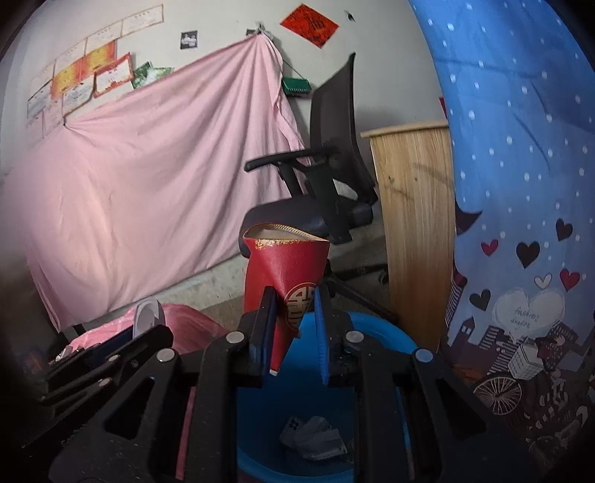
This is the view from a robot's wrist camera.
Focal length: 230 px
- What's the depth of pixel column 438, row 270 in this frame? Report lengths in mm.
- approximately 489 mm
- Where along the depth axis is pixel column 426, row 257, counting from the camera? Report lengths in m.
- approximately 0.523 m
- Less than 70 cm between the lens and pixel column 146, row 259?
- no
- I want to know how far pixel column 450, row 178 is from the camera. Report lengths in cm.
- approximately 38.2 cm
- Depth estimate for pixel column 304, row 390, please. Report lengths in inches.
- approximately 13.9 in
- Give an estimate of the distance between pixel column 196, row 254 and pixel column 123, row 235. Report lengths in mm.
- approximately 434 mm
